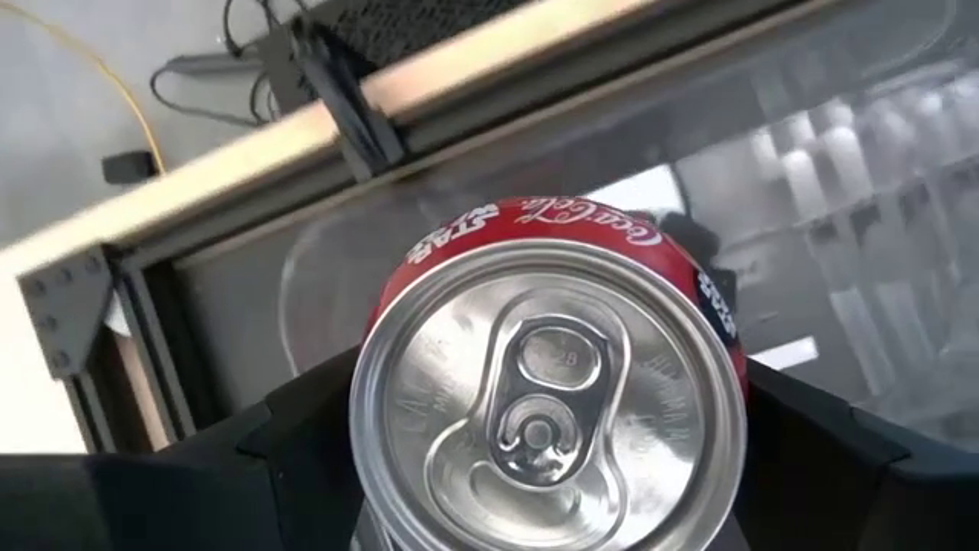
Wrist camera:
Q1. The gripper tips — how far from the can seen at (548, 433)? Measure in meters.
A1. 0.031 m

